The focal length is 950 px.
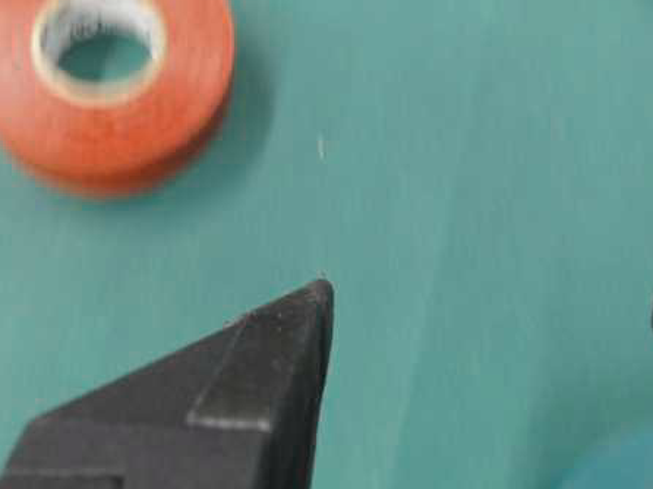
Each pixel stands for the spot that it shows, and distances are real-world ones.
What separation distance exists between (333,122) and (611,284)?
92 mm

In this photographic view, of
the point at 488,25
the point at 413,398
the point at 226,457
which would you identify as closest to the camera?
the point at 226,457

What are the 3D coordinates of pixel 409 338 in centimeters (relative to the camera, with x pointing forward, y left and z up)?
(25.9, -2.3, -2.6)

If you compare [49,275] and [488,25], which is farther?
[488,25]

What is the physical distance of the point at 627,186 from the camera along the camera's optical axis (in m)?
0.280

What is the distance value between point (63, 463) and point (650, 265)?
0.222 m

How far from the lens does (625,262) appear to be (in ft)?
0.892

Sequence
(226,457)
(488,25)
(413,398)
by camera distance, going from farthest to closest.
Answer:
(488,25) → (413,398) → (226,457)

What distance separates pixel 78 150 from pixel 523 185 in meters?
0.125

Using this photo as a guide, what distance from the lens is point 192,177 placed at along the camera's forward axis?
0.270m

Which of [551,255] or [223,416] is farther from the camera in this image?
[551,255]

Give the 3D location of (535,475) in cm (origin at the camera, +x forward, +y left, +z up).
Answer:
(24.9, -5.5, -6.0)

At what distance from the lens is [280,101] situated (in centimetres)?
28.1

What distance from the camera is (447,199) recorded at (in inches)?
10.76

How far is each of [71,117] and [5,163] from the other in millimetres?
28

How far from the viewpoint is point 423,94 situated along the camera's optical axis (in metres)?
0.284

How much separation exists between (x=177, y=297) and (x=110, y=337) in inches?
0.82

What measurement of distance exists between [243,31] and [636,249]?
0.131 metres

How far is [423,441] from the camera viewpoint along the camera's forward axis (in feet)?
0.821

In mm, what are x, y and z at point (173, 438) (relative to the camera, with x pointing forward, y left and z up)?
(86, 14, -18)

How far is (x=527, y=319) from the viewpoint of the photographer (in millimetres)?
264

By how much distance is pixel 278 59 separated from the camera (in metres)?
0.286
